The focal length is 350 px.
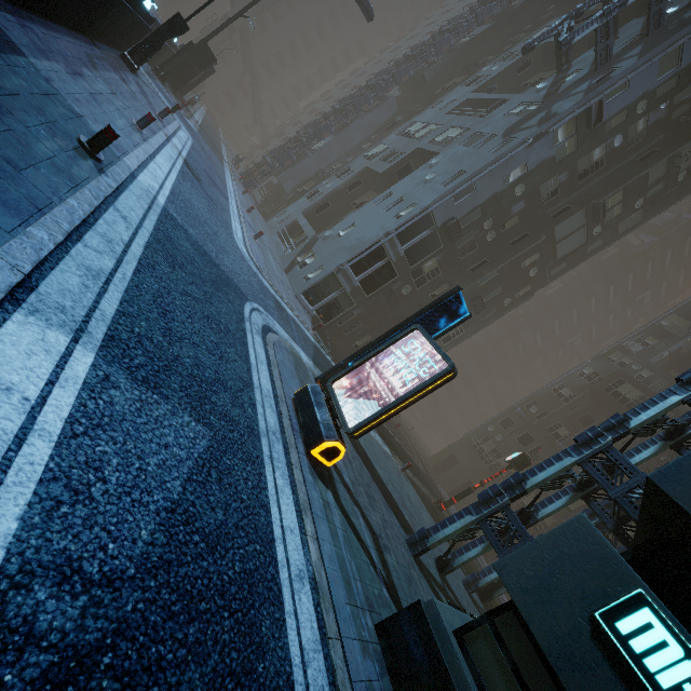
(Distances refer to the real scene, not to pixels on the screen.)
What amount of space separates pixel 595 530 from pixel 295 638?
4.14 metres

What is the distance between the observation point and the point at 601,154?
2127cm

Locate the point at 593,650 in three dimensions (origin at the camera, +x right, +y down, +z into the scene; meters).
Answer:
(2.92, 3.60, 4.07)

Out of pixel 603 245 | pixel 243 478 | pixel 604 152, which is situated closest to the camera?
pixel 243 478

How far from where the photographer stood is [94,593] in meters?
2.26

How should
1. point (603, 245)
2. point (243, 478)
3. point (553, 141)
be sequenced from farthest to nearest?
point (603, 245), point (553, 141), point (243, 478)

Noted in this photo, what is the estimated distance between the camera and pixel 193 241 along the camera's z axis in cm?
858

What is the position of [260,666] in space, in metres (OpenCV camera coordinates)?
(-0.75, 2.86, 3.07)

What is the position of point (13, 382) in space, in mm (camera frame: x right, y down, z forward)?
(-2494, 280, 2596)

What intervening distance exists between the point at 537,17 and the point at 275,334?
37337mm

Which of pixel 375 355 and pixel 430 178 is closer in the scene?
pixel 375 355

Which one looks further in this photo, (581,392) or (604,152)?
(581,392)

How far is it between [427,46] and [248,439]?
125ft

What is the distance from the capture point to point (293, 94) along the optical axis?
69375 mm

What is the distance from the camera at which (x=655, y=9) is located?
17.3 m

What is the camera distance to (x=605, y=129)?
18578mm

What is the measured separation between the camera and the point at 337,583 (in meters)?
4.99

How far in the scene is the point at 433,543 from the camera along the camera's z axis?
925cm

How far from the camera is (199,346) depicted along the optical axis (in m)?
5.59

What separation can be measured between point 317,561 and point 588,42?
33.9 m

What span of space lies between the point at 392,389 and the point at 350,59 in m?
66.3

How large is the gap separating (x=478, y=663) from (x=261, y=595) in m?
3.40

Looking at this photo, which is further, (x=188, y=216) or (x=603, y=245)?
(x=603, y=245)
